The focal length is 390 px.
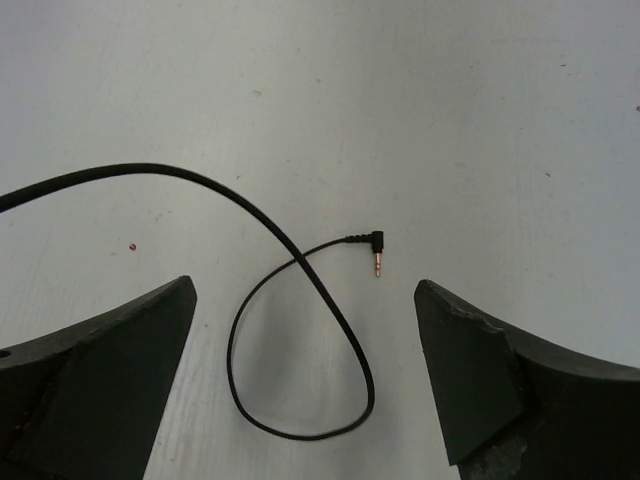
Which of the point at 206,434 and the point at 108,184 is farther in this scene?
the point at 108,184

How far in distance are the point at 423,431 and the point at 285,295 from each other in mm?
109

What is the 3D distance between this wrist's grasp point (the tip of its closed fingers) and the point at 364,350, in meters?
0.095

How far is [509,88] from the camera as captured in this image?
291mm

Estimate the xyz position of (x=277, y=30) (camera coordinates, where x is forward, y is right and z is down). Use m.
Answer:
(0.292, -0.032, -0.162)

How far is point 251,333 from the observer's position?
0.740ft

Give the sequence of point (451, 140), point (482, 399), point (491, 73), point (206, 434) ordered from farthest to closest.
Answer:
1. point (491, 73)
2. point (451, 140)
3. point (206, 434)
4. point (482, 399)

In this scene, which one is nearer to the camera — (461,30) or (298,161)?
(298,161)

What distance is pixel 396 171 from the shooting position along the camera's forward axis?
263 mm

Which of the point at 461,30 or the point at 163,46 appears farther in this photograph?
the point at 461,30

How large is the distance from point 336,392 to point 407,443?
4.7 cm

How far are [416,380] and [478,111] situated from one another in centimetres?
19.4

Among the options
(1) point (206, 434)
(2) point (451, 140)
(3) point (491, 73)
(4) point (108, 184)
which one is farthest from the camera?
(3) point (491, 73)

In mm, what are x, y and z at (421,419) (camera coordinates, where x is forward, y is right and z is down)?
(218, 57, 97)

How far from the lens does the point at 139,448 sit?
10.4 centimetres

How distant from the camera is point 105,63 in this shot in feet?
0.896

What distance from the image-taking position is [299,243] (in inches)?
9.59

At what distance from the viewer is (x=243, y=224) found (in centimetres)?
24.5

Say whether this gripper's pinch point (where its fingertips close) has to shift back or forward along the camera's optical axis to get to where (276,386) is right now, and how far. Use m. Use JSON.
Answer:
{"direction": "forward", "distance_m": 0.069}

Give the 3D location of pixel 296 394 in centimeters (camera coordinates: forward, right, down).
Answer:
(21.7, -1.3, 8.3)

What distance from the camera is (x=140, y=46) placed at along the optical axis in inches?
11.00

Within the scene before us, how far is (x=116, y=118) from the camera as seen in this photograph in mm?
261

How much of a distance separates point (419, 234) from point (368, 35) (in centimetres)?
16.2

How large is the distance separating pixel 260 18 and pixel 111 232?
0.192 meters

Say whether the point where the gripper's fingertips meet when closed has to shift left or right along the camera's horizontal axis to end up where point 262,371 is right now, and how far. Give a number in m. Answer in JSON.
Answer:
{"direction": "left", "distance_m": 0.026}

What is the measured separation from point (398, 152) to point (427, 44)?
3.93 inches

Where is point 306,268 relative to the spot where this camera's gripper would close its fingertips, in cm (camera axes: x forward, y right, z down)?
(9.0, -0.2, -0.3)
